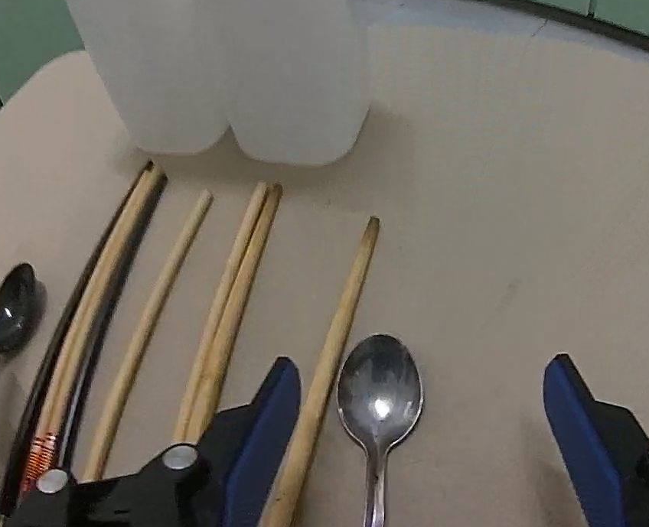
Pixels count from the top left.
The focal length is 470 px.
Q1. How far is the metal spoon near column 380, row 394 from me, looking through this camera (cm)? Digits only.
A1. 14.7

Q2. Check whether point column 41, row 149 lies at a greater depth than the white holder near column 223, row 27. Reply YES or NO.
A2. YES

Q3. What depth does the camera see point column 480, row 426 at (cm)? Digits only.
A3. 14.0

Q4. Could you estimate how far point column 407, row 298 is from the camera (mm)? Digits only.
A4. 175

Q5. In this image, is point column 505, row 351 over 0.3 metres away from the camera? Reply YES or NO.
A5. NO

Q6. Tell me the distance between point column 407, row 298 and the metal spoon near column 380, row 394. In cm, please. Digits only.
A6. 4.3

